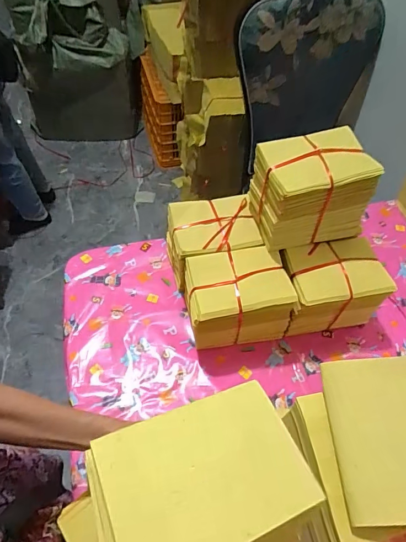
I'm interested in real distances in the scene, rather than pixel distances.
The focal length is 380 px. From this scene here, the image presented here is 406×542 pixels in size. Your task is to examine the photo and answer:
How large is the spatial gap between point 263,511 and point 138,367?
0.406 meters

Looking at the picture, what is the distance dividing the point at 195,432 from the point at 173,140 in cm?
174.0

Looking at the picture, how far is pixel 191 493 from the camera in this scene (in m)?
0.296

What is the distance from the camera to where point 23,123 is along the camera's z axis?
7.434 ft

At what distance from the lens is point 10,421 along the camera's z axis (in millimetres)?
379

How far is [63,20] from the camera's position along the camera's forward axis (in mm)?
1926

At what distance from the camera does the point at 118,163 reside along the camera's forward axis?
2.081 metres

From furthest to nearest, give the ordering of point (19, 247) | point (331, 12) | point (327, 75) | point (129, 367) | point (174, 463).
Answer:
1. point (19, 247)
2. point (327, 75)
3. point (331, 12)
4. point (129, 367)
5. point (174, 463)

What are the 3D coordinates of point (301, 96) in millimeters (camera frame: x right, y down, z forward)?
(322, -570, 1243)

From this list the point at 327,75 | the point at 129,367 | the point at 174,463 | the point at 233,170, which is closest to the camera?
the point at 174,463

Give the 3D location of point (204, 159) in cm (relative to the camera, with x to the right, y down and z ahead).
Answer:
(0.8, -46.4, 157.9)

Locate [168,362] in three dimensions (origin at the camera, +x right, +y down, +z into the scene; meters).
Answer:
(-0.061, 0.162, 0.675)

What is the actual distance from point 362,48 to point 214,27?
511mm

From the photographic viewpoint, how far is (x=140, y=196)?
1.914 m

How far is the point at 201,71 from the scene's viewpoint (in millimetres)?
1498

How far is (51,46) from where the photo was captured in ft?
6.017

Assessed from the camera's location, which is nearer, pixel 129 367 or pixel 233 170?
pixel 129 367

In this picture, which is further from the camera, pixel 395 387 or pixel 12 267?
pixel 12 267

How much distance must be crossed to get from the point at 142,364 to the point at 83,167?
1696 mm

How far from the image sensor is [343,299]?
61.3 centimetres

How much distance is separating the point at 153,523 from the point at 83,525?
8.03 inches

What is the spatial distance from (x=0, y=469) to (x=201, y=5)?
56.19 inches

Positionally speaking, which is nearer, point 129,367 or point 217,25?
point 129,367
